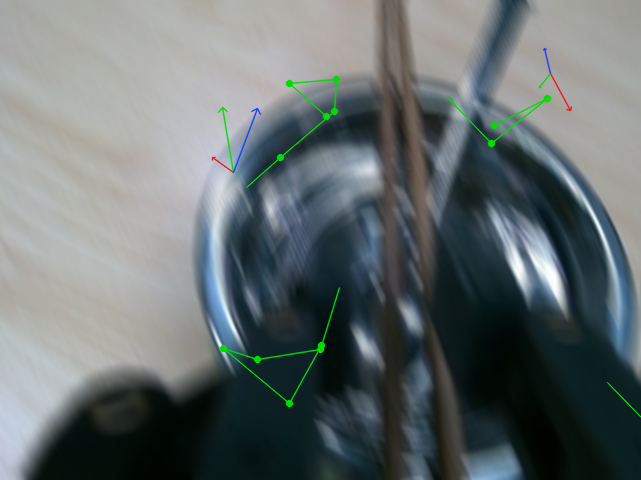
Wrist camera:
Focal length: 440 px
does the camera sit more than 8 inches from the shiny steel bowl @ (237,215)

no

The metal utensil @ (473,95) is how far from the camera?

6.3 inches

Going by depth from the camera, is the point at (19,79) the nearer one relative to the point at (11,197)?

no

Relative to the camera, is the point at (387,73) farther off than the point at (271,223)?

no

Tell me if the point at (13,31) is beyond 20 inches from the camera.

no

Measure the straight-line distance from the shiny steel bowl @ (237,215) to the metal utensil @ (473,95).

3.9 inches

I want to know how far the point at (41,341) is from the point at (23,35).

6.4 inches

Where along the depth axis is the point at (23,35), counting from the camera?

9.2 inches

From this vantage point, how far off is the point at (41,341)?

6.5 inches

